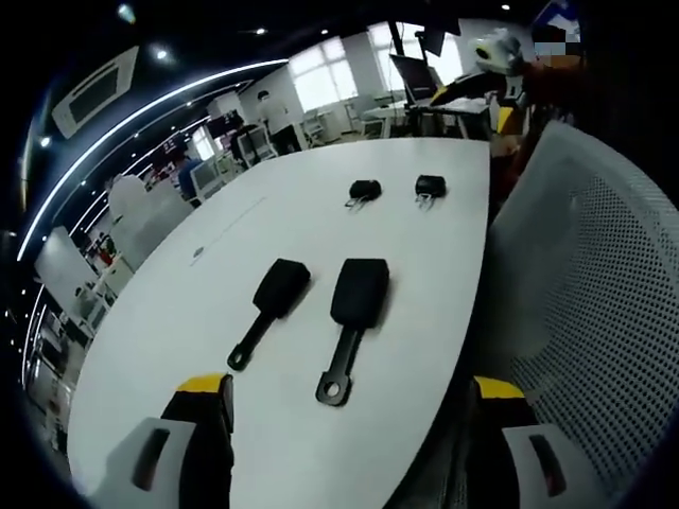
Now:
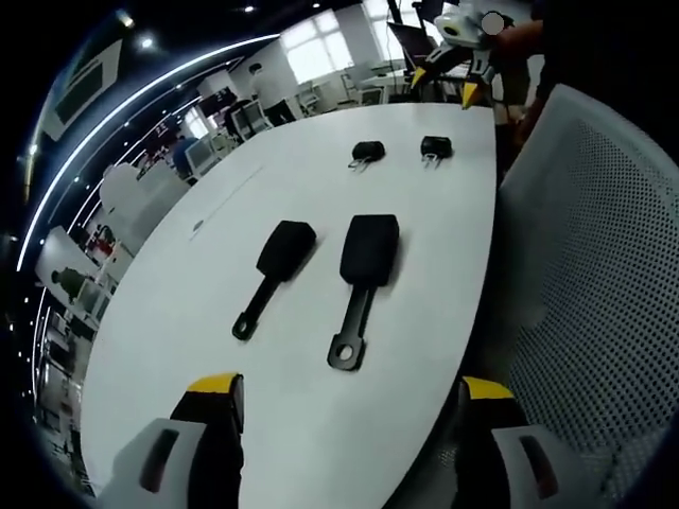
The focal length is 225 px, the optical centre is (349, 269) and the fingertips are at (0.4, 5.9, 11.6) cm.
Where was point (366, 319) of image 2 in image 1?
[354, 359]
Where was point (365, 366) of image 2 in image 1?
[351, 402]
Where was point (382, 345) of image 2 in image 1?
[368, 382]
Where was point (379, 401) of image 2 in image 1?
[363, 434]
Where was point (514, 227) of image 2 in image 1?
[505, 261]
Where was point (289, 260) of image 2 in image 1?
[284, 298]
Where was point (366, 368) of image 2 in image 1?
[352, 404]
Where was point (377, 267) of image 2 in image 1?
[365, 310]
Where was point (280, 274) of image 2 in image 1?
[275, 310]
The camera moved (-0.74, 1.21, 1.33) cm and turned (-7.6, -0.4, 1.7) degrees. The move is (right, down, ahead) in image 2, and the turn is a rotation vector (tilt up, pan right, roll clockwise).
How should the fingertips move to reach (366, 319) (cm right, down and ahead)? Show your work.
Same point in image 1: (354, 359)
Lens distortion: small
With the camera's turn undone = (354, 359) rotated by (7.6, 0.4, -1.7) degrees = (357, 326)
Shift in x = 357 - 366 = -9 px, too small to triangulate
Estimated depth ≈ 20.3 cm
Right of the camera = (x - centre x) × depth / focal length = (366 - 349) × 20.3 / 225 = 1.5 cm
Down from the camera = (y - centre y) × depth / focal length = (319 - 269) × 20.3 / 225 = 4.5 cm
Offset = (right, down, depth) - fingertips = (1.5, 4.5, 20.3) - (0.4, 5.9, 11.6) = (1.1, -1.4, 8.7) cm
Would closing now pinch that exact spot? no
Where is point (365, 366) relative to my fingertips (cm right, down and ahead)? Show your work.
Same point in image 1: (351, 402)
Lens distortion: too large to triangulate
Estimated depth ≈ 17.8 cm
Right of the camera ≈ 1.3 cm
Down from the camera ≈ 8.2 cm
Offset = (right, down, depth) - fingertips = (1.3, 8.2, 17.8) - (0.4, 5.9, 11.6) = (0.9, 2.3, 6.2) cm
Would closing now pinch that exact spot? no
